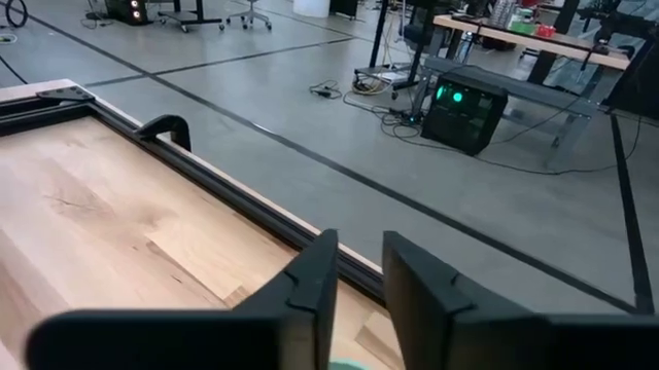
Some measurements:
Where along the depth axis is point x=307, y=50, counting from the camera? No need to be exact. Looks like 4.3 m.
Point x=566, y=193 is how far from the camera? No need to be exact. The camera is 2.4 m from point x=566, y=193.
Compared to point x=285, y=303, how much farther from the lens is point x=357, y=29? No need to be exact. By about 5.3 m.
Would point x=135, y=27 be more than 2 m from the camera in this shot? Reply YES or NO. YES
